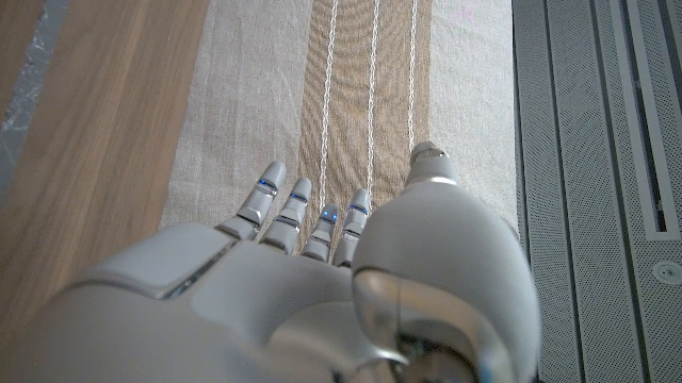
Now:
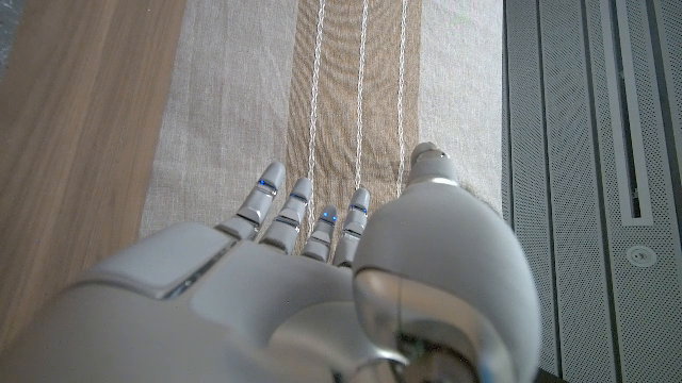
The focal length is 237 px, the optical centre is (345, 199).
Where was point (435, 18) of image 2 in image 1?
[444, 35]
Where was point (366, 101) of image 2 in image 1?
[376, 118]
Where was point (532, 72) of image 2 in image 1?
[543, 83]
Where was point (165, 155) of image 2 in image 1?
[181, 176]
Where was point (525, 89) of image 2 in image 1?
[536, 100]
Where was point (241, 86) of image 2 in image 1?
[254, 107]
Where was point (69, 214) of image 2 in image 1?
[89, 240]
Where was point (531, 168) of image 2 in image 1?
[545, 179]
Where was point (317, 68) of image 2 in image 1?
[327, 88]
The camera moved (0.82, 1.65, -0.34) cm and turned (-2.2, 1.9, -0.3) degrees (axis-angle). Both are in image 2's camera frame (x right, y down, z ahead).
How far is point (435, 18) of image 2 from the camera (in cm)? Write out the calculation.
Match in image 1: (444, 35)
Lens distortion: small, but non-square pixels can throw off triangulation
Estimated depth ≈ 65.3 cm
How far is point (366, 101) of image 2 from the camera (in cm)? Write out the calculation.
Match in image 1: (376, 118)
Lens distortion: small, but non-square pixels can throw off triangulation
Estimated depth ≈ 56.6 cm
